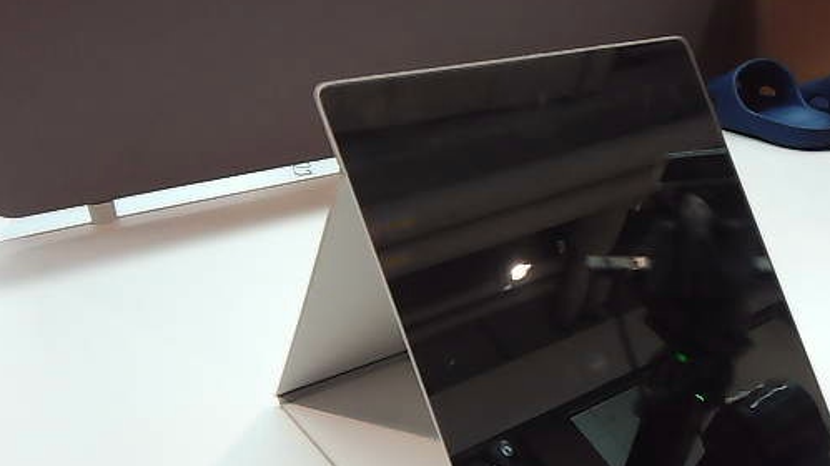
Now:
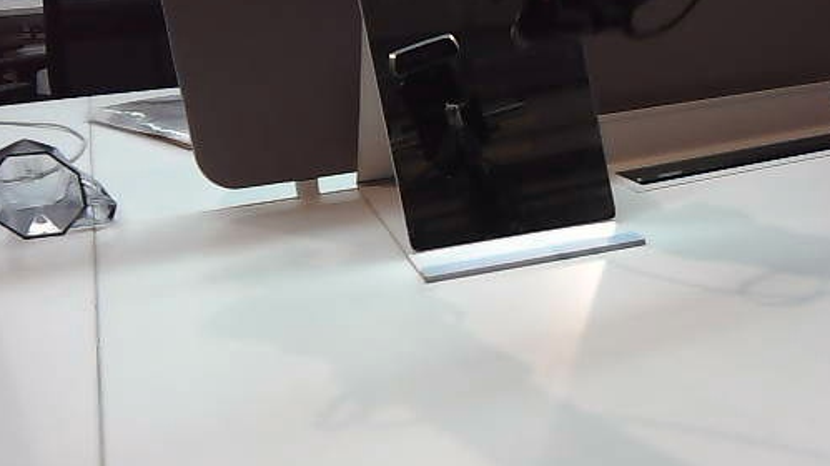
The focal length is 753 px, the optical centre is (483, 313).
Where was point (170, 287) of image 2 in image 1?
out of view
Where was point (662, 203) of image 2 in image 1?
hidden
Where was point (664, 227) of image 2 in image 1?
hidden
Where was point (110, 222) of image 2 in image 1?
out of view
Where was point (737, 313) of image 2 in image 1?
hidden
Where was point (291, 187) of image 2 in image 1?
[84, 211]
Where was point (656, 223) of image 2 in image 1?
hidden
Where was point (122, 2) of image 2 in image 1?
out of view
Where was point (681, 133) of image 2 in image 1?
hidden
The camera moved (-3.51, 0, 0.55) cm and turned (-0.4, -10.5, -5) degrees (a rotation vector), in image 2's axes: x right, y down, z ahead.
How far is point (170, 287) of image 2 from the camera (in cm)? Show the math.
Same point in image 1: out of view, so can't triangulate
Depth by eye ≈ 55.8 cm
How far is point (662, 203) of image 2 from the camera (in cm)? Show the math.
Same point in image 1: hidden, so can't triangulate
Depth by eye ≈ 69.7 cm
